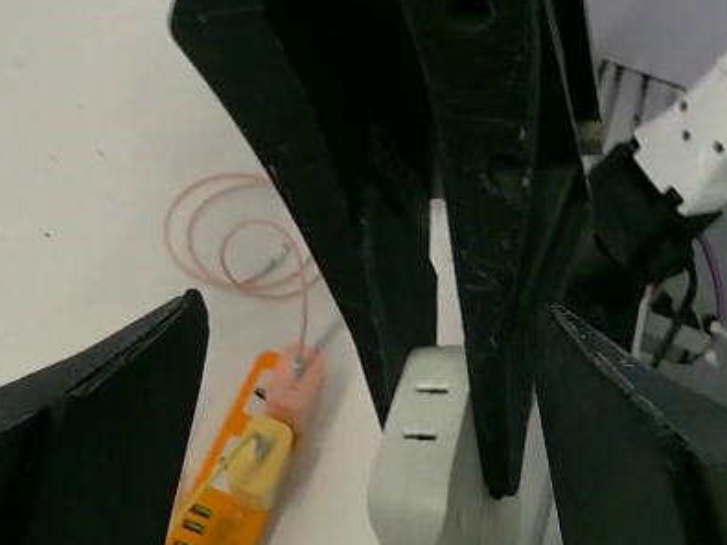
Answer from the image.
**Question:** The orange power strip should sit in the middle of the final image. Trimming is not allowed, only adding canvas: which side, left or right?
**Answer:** left

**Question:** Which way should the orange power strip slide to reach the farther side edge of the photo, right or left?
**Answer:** right

